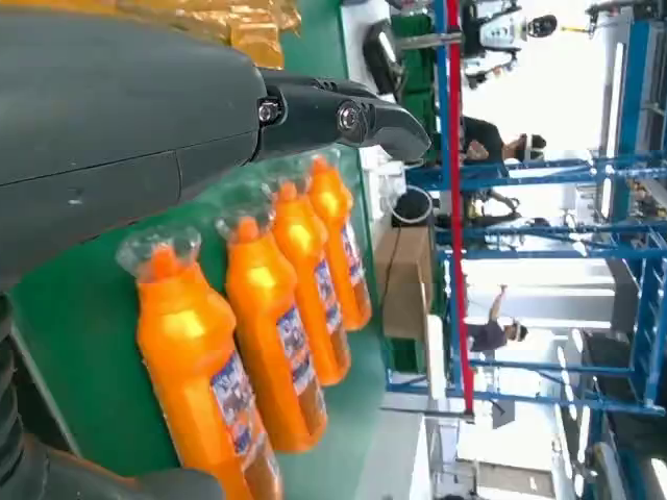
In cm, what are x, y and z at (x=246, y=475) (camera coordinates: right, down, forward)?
(-7.9, 20.4, 39.7)

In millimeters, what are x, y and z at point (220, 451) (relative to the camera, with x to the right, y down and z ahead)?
(-96, 171, 373)

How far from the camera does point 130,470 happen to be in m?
0.349

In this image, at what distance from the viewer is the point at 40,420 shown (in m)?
0.289

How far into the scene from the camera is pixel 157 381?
0.354 m

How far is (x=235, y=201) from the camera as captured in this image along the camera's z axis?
505 mm

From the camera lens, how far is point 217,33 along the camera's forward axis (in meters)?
0.456

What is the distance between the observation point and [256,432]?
16.15 inches

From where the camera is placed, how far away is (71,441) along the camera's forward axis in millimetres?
300

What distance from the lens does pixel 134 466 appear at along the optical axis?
1.157 feet

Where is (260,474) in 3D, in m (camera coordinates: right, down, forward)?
(-0.070, 0.211, 0.415)

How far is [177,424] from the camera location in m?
0.364
